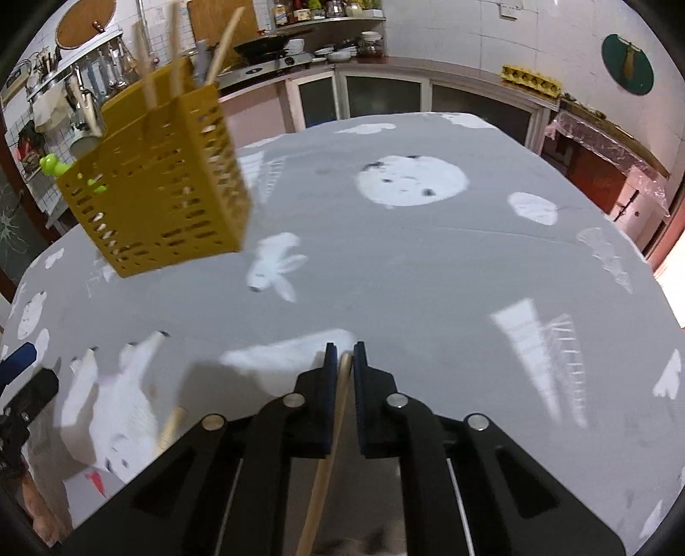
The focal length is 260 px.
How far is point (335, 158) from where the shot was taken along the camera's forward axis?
0.271 metres

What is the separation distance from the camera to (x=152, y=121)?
10.9 centimetres

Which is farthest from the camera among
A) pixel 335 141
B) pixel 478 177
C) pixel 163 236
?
pixel 335 141

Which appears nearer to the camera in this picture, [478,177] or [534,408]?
[534,408]

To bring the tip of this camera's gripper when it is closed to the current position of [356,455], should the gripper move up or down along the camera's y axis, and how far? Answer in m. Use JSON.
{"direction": "down", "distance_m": 0.048}

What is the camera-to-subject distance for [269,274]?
18.1 cm

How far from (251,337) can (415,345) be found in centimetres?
9.8

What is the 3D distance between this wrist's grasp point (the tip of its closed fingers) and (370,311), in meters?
0.036

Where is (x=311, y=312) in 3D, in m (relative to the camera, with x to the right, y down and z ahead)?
(-0.019, 0.019, 0.160)

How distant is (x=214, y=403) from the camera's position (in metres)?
0.127

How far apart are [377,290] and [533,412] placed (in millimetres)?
122

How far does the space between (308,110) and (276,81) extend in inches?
10.51

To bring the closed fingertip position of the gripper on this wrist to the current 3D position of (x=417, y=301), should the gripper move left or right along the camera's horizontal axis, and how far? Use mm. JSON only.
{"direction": "right", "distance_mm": 44}

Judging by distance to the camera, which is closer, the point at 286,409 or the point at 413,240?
the point at 286,409

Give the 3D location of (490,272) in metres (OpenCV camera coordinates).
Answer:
(0.102, -0.006, 0.163)

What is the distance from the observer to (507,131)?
792 millimetres

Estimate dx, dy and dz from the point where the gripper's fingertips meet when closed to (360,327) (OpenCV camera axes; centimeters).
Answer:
(0.9, -1.0, 2.1)

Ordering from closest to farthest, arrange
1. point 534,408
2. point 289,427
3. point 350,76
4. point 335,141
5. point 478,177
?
point 289,427 < point 534,408 < point 478,177 < point 335,141 < point 350,76

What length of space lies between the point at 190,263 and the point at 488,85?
1108 mm

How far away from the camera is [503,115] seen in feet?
2.463

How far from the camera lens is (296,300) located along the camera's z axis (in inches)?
6.53

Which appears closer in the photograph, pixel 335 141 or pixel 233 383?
pixel 233 383

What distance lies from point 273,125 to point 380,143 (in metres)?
1.096

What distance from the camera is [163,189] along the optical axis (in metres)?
0.147

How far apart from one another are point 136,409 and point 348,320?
0.160 meters

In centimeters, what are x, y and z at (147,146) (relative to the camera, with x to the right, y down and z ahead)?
(-12.8, -8.8, 12.0)

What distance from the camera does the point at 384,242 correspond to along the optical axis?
18.8cm
